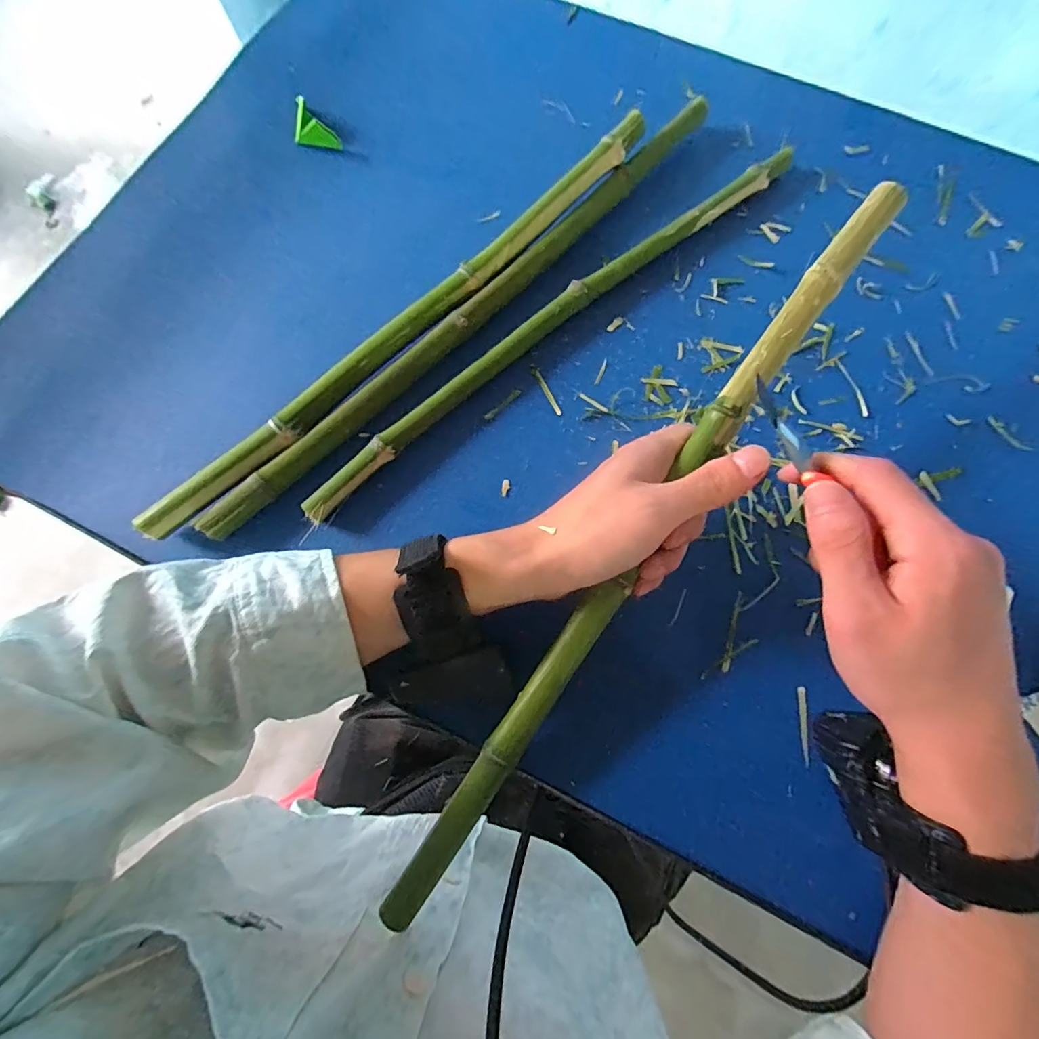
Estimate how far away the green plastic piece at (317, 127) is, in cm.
39.1
